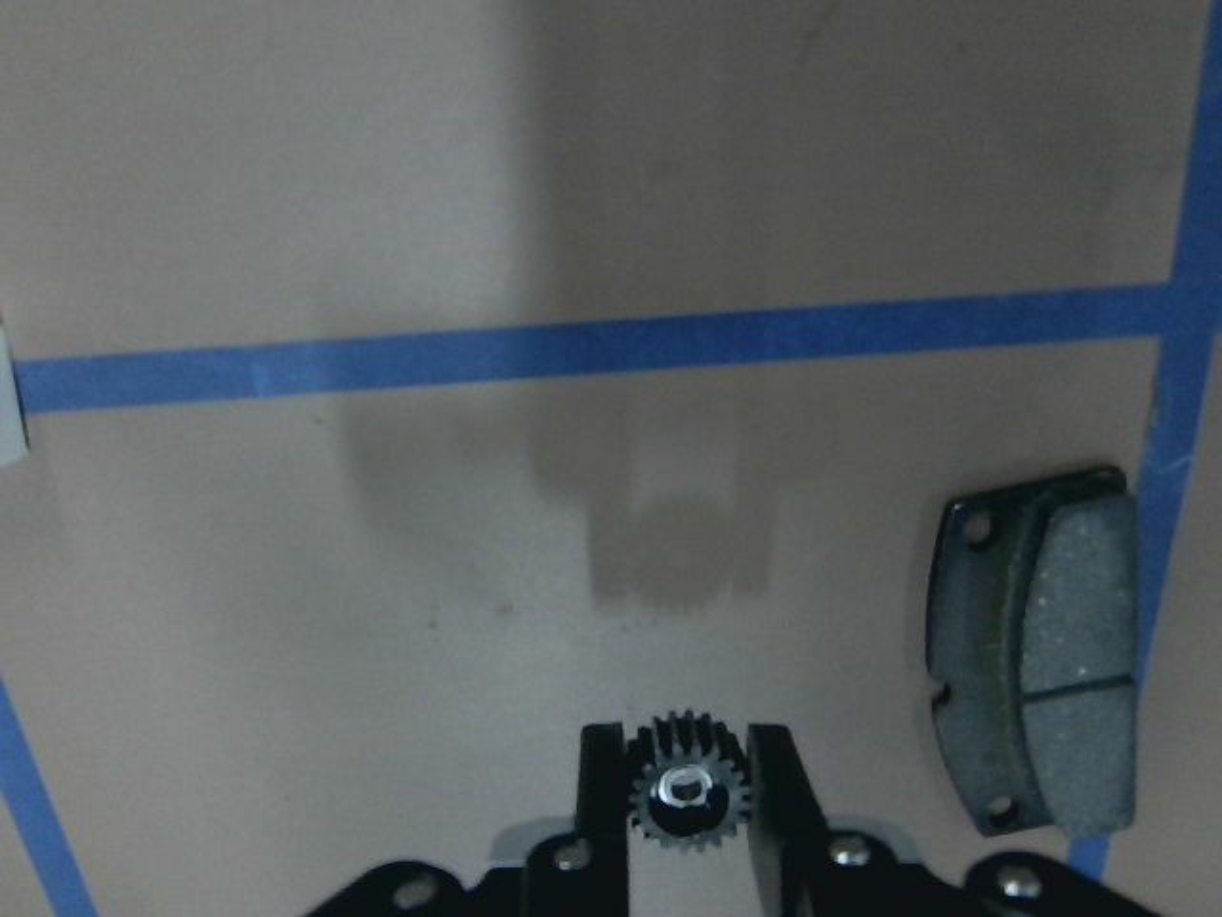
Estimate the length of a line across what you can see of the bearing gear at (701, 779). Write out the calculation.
Physical size ~ 1.8 cm
Endpoints: (632, 782), (744, 778)
Size in the image = sqrt((744 - 632)**2 + (782 - 778)**2) = 112 px
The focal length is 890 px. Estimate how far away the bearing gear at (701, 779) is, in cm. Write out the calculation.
Depth = focal length * physical size / size in the image = 890 * 1.8 / 112 = 14.3 cm
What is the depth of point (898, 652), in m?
0.190
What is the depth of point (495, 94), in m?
0.144
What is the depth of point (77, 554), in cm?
17.3
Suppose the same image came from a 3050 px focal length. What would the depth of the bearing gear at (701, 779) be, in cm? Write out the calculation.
Depth = focal length * physical size / size in the image = 3050 * 1.8 / 112 = 49.0 cm
